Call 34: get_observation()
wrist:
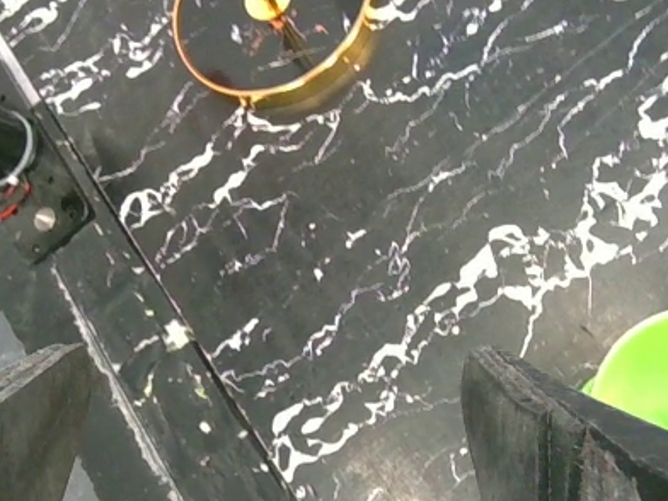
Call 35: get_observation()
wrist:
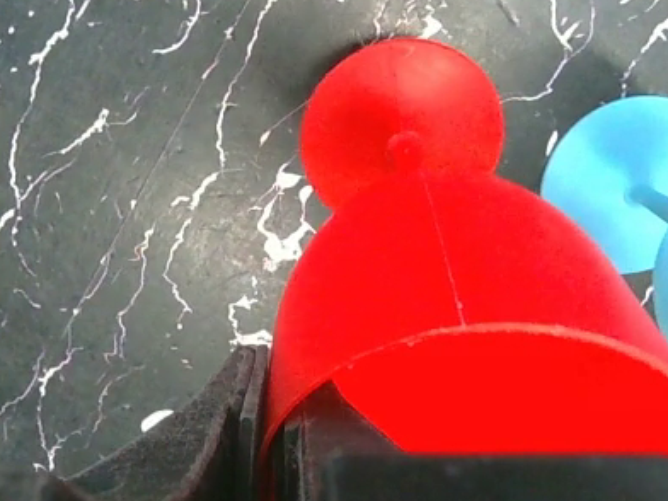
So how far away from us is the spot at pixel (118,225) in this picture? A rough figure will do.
The camera is 28 cm from the spot at pixel (118,225).

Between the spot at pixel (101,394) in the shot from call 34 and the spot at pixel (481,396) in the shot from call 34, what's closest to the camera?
Going with the spot at pixel (481,396) in the shot from call 34.

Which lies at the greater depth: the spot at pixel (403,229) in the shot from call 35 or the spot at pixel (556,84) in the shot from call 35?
The farther one is the spot at pixel (556,84) in the shot from call 35.

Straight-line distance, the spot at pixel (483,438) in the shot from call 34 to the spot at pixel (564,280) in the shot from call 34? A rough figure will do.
roughly 30 cm

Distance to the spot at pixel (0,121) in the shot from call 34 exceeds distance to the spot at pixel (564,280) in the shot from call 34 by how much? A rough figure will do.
By about 9 cm.

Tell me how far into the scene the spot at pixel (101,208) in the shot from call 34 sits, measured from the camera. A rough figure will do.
Close to 52 cm.

